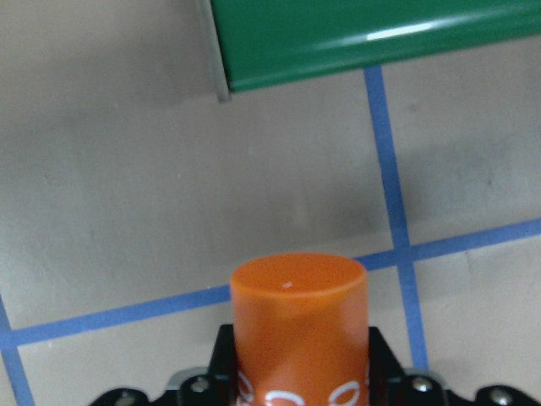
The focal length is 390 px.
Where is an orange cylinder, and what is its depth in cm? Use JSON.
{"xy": [301, 304], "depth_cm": 11.9}
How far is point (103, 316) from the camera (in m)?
0.230
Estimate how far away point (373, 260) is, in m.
0.232
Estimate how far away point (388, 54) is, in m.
0.154
